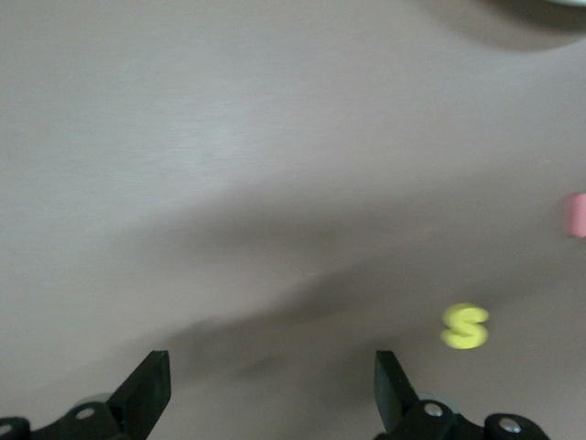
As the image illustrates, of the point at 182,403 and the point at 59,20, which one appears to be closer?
the point at 59,20

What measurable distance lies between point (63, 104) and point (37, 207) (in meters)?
0.05

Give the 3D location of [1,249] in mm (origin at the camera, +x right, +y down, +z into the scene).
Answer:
(-146, 13, 174)

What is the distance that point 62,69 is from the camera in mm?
168

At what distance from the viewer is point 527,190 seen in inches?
8.04

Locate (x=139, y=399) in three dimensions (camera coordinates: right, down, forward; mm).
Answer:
(-54, 60, 121)

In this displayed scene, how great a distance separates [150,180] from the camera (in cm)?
17.8

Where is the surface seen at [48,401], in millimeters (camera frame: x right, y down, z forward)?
(-130, 93, 185)

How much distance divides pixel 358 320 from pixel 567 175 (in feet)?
0.49

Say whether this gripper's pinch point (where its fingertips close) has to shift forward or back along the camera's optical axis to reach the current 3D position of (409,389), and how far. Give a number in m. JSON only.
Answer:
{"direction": "back", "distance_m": 0.047}

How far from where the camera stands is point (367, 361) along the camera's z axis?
0.20 m

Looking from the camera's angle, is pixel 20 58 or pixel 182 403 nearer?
pixel 20 58

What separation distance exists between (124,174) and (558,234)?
247mm

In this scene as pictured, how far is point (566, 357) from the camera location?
0.722 feet

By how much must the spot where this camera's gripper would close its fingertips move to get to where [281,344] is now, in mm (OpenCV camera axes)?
(2, 4, 32)

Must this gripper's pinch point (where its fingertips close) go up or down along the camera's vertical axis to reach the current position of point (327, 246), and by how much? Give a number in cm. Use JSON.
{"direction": "up", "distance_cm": 5.0}

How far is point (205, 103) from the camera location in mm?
177

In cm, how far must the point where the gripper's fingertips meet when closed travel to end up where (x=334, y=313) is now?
4.8

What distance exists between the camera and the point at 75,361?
0.18 m

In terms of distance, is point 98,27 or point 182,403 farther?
point 182,403

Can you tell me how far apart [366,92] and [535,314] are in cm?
16.8

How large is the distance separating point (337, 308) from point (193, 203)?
0.316 feet

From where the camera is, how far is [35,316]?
17.9 centimetres

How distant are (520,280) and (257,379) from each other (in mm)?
165

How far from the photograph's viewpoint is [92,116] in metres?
0.17
